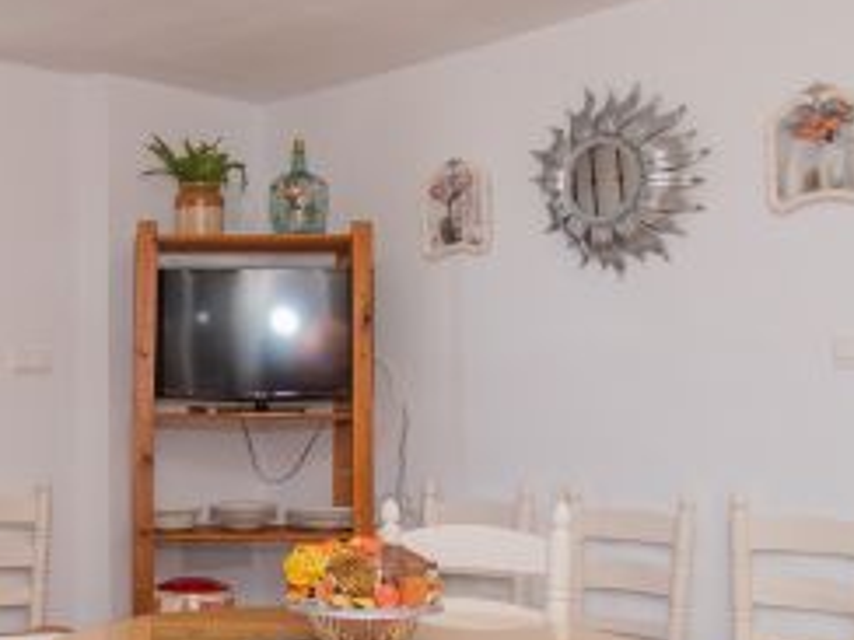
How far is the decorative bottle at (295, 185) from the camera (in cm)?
525.0
